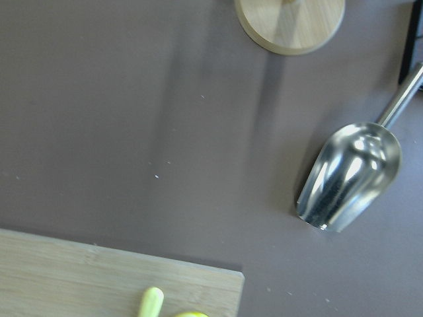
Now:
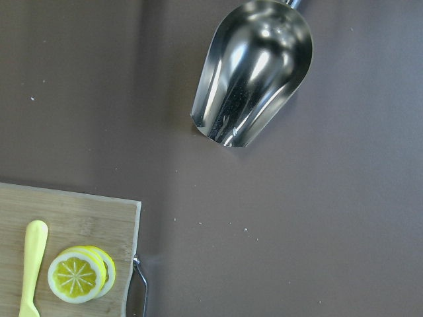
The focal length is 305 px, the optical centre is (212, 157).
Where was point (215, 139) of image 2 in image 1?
[311, 223]
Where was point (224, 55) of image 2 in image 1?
[329, 158]
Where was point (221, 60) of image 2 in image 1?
[326, 161]
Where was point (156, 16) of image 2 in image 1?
[268, 118]
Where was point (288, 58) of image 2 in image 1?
[377, 165]
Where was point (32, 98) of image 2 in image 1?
[157, 176]
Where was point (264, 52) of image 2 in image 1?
[358, 159]
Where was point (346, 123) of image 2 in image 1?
[409, 215]
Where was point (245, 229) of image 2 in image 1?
[327, 300]
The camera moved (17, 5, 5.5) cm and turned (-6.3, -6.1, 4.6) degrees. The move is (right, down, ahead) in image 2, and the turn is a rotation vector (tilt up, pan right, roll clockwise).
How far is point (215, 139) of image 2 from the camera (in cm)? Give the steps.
In image 1: (311, 223)
Lens distortion: small
Corrected for the turn = (311, 223) rotated by (6.3, 6.1, -4.6) degrees = (350, 181)
Shift in x = 350 − 215 = 135 px
Pixels from centre = 350 − 212 = 138 px
Depth = (focal length × move right − pixels from centre × move ahead) / shift = (305 × 17 − 138 × 5.5) / 135 = (5185 − 759) / 135 = 4426 / 135 = 32.8 cm
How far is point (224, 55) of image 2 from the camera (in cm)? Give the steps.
In image 1: (329, 158)
Lens distortion: small
Corrected for the turn = (329, 158) rotated by (6.3, 6.1, -4.6) degrees = (367, 112)
Shift in x = 367 − 224 = 143 px
Pixels from centre = 367 − 212 = 155 px
Depth = (focal length × move right − pixels from centre × move ahead) / shift = (305 × 17 − 155 × 5.5) / 143 = (5185 − 852.5) / 143 = 4332.5 / 143 = 30.3 cm
